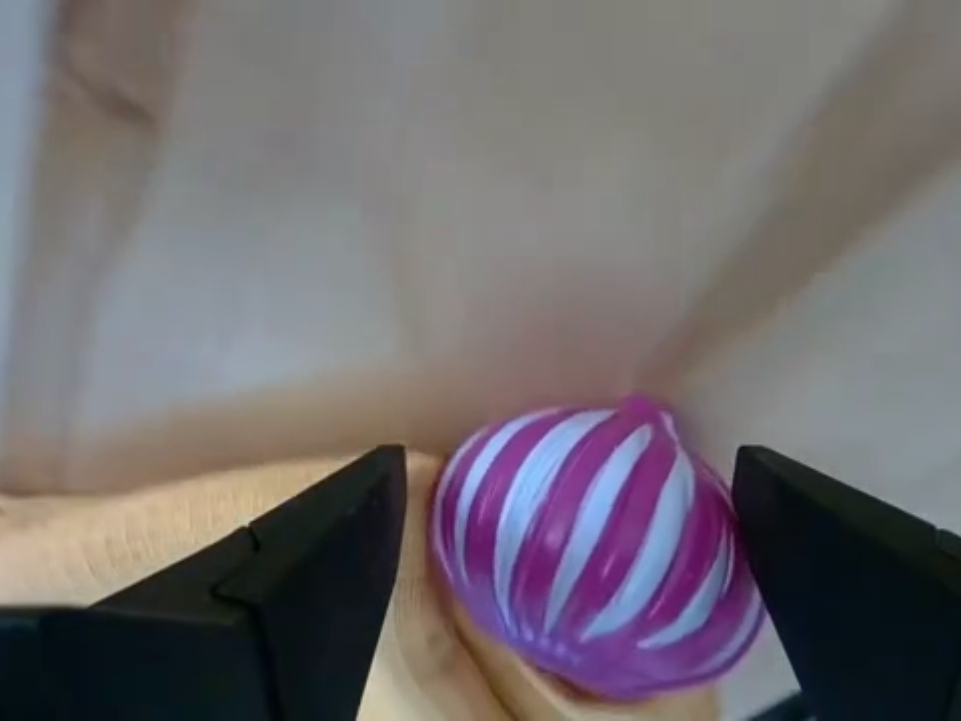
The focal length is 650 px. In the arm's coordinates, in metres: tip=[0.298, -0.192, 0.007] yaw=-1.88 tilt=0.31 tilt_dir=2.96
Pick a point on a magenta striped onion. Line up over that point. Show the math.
Magenta striped onion: pixel (589, 553)
Where the gripper would land: (585, 481)
Offset right in the image ≈ 0.000 m
Offset up in the image ≈ -0.002 m
Image right, in the arm's axes = (cos(yaw), sin(yaw)) = (cos(-1.88), sin(-1.88)) = (-0.304, -0.953)
Image up, in the arm's axes = (-sin(yaw), cos(yaw)) = (0.953, -0.304)
Move = offset right × image right + offset up × image up = 0.000 × (-0.304, -0.953) + (-0.002) × (0.953, -0.304) = (-0.002, 0.001) m
New position = tip + move = (0.298, -0.192) + (-0.002, 0.001) = (0.296, -0.191) m
Distance to move = √((-0.002)² + 0.001²) = 0.002 m
Already lined up (within 0.02 m)? 0.002 < 0.02, so yes
